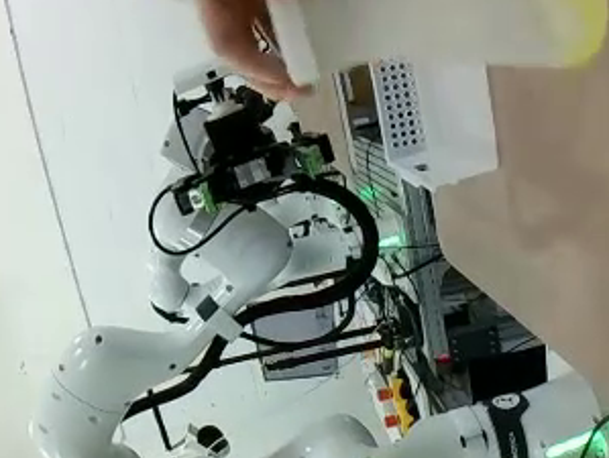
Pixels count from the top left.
A string stretched from pixel [1, 318] to pixel [573, 163] would measure 455.7 cm.
From the lens, pixel [573, 163] is about 56.7 cm away.
Relative to the camera, pixel [473, 129] sits at a depth of 72.9 cm.
Relative to the camera, pixel [72, 422] sits at a depth of 84.1 cm.
Looking through the camera, pixel [1, 318] is about 450.9 cm away.
